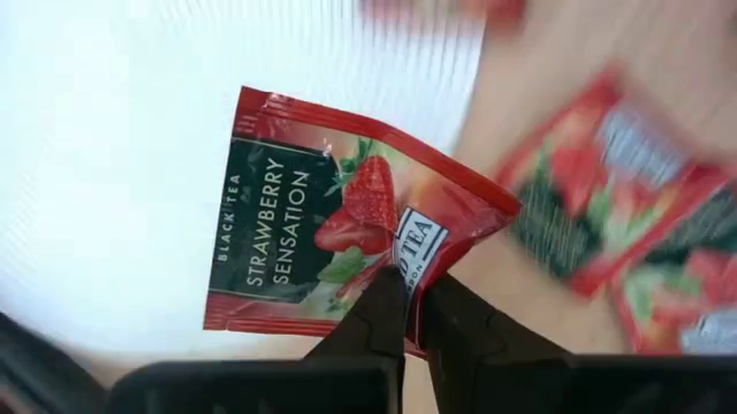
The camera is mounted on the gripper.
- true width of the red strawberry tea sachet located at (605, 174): 0.071 metres
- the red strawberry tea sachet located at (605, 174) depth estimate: 0.143 metres
